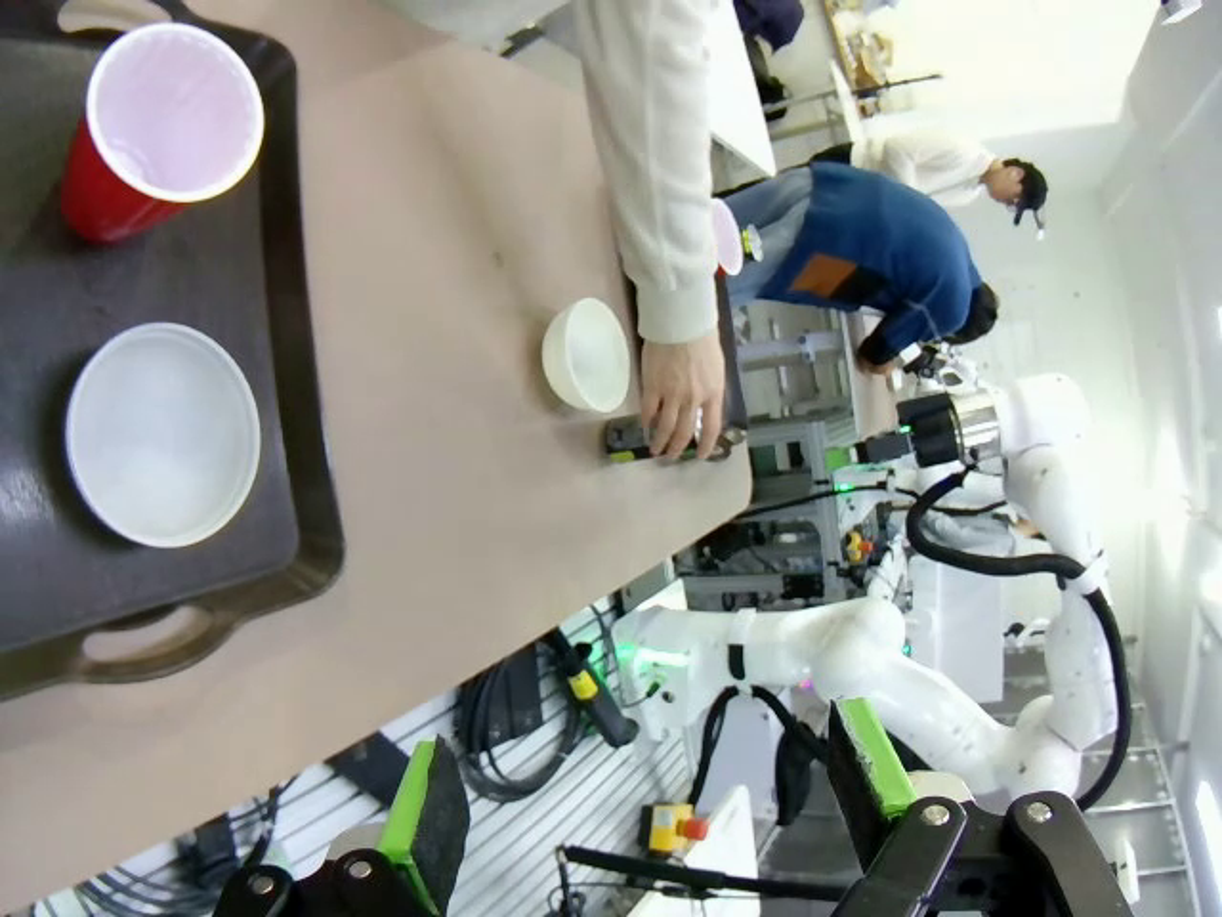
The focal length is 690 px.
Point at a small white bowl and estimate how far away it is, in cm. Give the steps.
Position in the image: (587, 363)
Opposite edges: (586, 298), (586, 409)
Span in pixels = 409 - 298 = 111 px
Real span ≈ 10.7 cm
Depth = focal length · real span / span in pixels = 690 · 10.7 / 111 = 66.5 cm
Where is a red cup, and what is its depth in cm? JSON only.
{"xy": [172, 125], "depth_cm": 29.5}
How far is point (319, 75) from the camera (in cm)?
44.6
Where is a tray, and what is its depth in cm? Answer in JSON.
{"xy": [218, 268], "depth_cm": 37.6}
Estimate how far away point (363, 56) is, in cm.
48.5
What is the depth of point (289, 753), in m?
0.392
